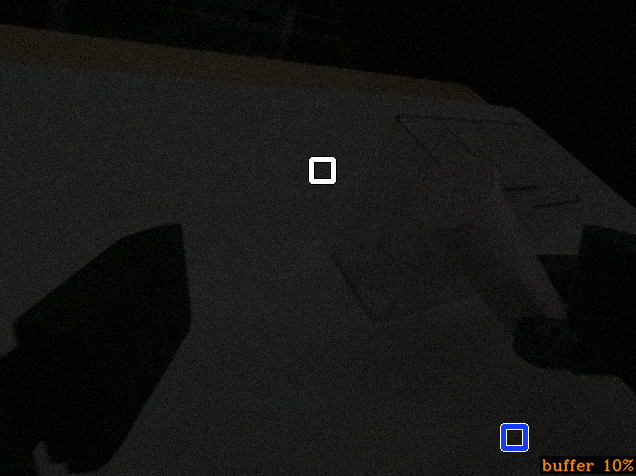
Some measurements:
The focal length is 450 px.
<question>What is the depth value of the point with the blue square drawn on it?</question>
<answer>0.235 meters</answer>
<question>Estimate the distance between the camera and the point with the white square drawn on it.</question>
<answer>0.355 meters</answer>
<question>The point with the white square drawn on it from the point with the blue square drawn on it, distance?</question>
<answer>0.226 meters</answer>
